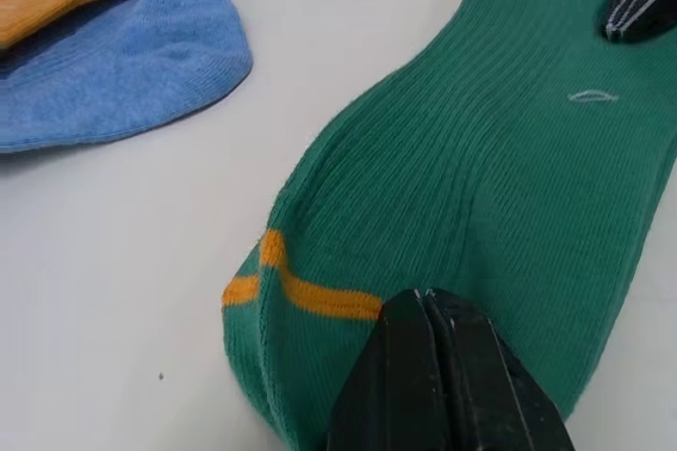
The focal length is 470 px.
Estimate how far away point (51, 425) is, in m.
0.095
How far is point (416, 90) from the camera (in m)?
0.133
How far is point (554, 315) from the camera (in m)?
0.098
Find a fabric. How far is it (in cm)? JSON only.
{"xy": [494, 175], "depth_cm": 11.7}
